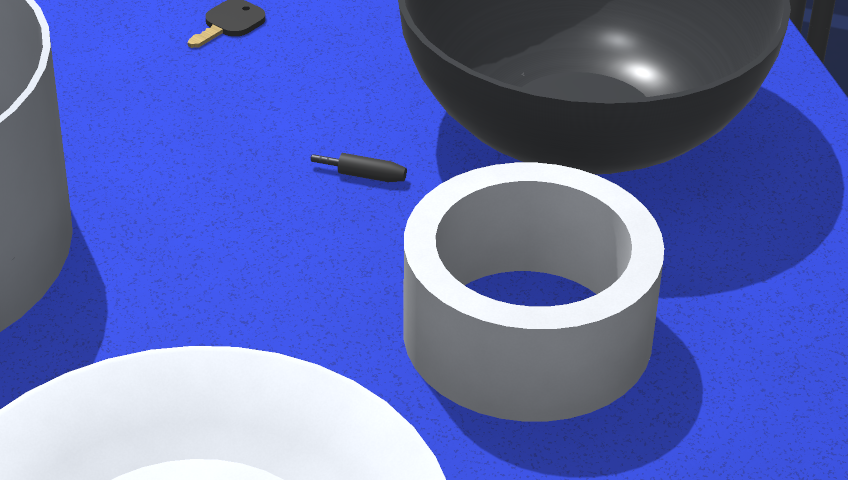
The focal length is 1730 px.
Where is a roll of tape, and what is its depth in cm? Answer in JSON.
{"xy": [529, 342], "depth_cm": 63.5}
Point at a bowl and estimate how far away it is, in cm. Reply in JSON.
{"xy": [597, 68], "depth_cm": 83.8}
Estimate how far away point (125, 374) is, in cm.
65.0
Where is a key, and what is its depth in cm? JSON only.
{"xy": [229, 21], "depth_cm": 87.0}
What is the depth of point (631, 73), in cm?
83.4
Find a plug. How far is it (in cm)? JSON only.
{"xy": [364, 167], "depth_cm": 77.1}
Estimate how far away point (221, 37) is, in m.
0.86
